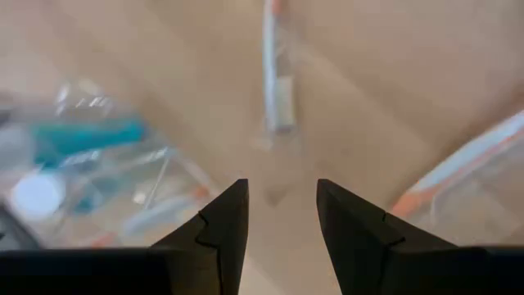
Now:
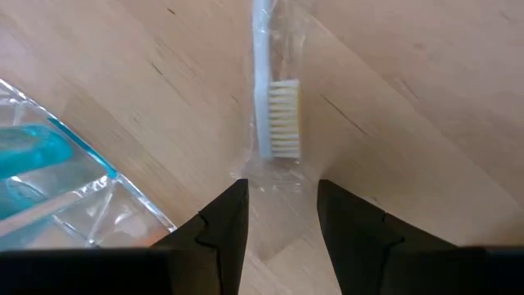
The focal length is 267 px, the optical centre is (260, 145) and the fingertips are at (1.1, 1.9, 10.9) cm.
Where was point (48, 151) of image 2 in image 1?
[126, 132]
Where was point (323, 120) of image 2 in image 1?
[308, 104]
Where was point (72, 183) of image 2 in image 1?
[141, 152]
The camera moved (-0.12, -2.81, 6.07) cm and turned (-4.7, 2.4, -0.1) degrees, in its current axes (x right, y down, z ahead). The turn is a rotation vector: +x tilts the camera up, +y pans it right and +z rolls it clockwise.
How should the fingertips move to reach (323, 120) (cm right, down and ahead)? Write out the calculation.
Match in image 1: (308, 104)
Lens distortion: small
Corrected for the turn = (308, 104) rotated by (4.7, -2.4, 0.1) degrees = (297, 82)
Parallax in y = 82 − 120 = -38 px
Pixels from centre = 82 − 145 = -63 px
Depth = (focal length × move down − pixels from centre × move ahead) ÷ parallax = (267 × (-2.81) − (-63) × 6.07) ÷ (-38) = (-750.27 − (-382.41)) ÷ (-38) = -367.86 ÷ (-38) = 9.7 cm
Right of the camera = (x − centre x) × depth ÷ focal length = (323 − 260) × 9.7 ÷ 267 = 2.3 cm
Down from the camera = (y − centre y) × depth ÷ focal length = (120 − 145) × 9.7 ÷ 267 = -0.9 cm
Offset = (right, down, depth) − fingertips = (2.3, -0.9, 9.7) − (1.1, 1.9, 10.9) = (1.2, -2.8, -1.2) cm
Between the fingers? no
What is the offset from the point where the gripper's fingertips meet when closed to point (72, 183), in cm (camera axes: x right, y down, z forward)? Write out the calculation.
Match in image 1: (141, 152)
Lens distortion: small
Corrected for the turn = (141, 152) rotated by (4.7, -2.4, 0.1) degrees = (127, 130)
Parallax in x = 127 − 72 = 55 px
Pixels from centre = 127 − 260 = -133 px
Depth = (focal length × move right − pixels from centre × move ahead) ÷ parallax = (267 × (-0.12) − (-133) × 6.07) ÷ 55 = (-32.04 − (-807.31)) ÷ 55 = 775.27 ÷ 55 = 14.1 cm
Right of the camera ≈ -10.1 cm
Down from the camera ≈ 2.0 cm
Offset = (right, down, depth) − fingertips = (-10.1, 2.0, 14.1) − (1.1, 1.9, 10.9) = (-11.2, 0.1, 3.2) cm
Between the fingers? no
